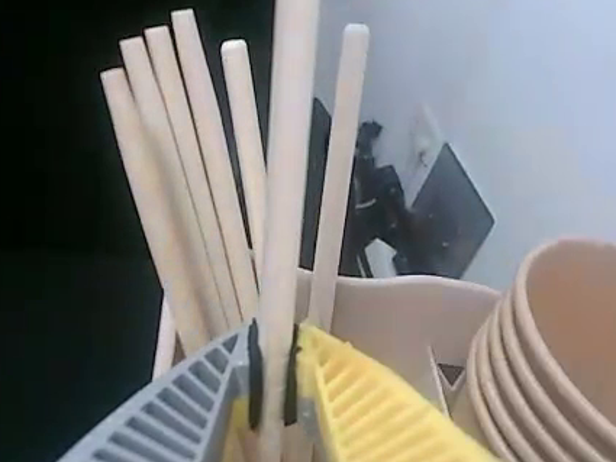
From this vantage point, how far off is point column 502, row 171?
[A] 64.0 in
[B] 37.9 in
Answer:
[B]
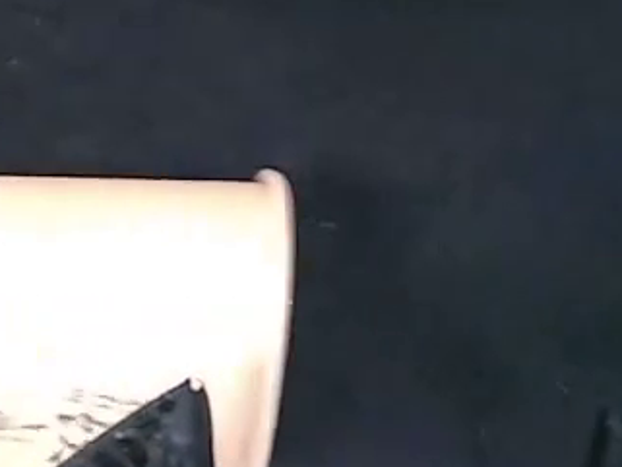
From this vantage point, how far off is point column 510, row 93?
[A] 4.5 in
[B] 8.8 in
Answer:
[B]
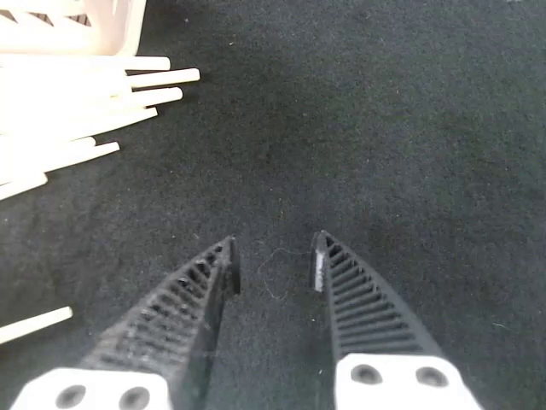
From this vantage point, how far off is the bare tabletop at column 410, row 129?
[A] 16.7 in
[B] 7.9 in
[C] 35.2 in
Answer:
[B]
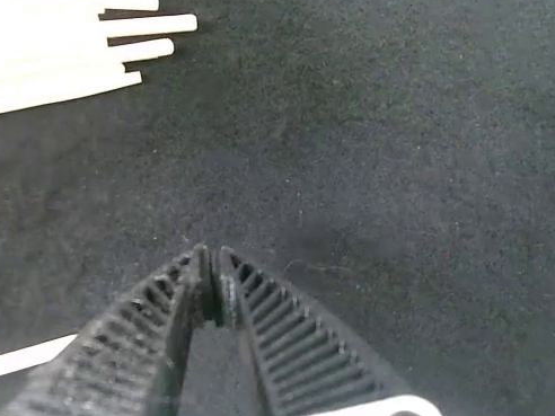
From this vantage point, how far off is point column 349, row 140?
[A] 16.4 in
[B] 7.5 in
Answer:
[B]
